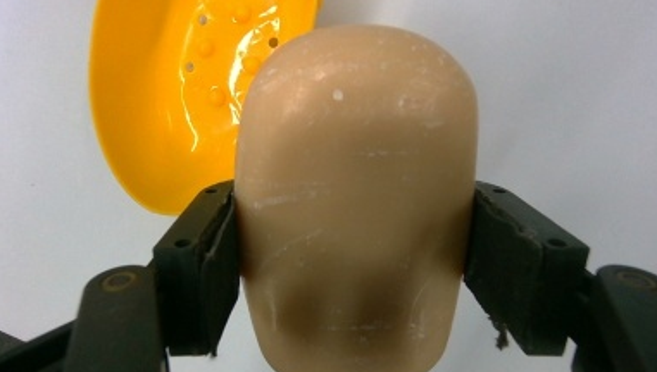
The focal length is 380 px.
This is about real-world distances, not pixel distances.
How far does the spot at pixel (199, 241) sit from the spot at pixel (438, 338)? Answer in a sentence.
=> The segment joining the spot at pixel (438, 338) and the spot at pixel (199, 241) has a length of 0.063 m.
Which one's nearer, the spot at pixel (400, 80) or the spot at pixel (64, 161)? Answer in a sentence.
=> Comparing the spot at pixel (400, 80) and the spot at pixel (64, 161), the smaller distance from the camera belongs to the spot at pixel (400, 80).
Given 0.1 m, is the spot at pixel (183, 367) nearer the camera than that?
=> Nope.
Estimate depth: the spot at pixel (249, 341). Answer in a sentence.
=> The depth of the spot at pixel (249, 341) is 0.222 m.
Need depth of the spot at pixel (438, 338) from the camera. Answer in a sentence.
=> In this image, the depth of the spot at pixel (438, 338) is roughly 0.094 m.
